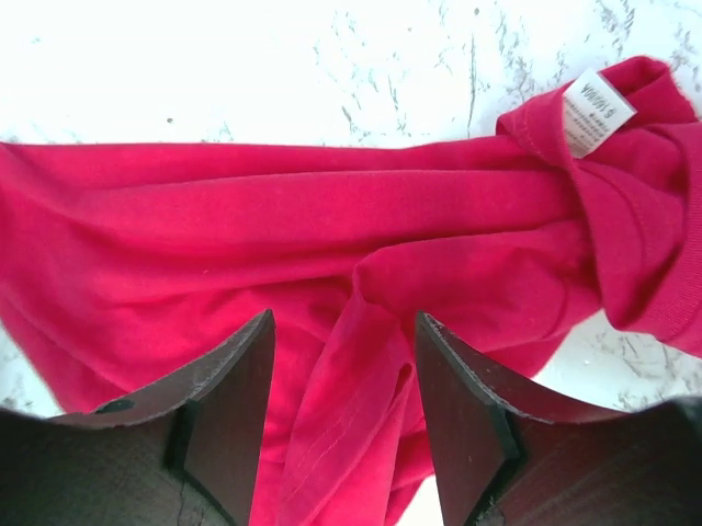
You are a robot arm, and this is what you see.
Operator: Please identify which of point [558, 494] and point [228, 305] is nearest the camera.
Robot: Point [558, 494].
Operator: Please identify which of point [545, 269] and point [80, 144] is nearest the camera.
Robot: Point [545, 269].
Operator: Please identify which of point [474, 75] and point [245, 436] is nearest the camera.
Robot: Point [245, 436].
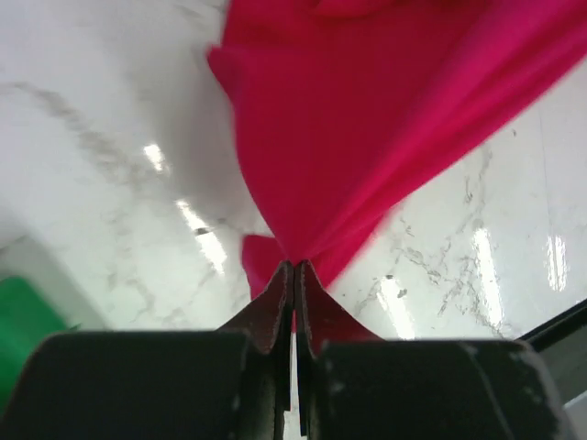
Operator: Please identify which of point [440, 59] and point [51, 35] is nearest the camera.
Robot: Point [51, 35].
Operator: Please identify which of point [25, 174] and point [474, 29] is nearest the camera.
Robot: Point [25, 174].
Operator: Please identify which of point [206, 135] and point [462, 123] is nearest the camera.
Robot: Point [206, 135].
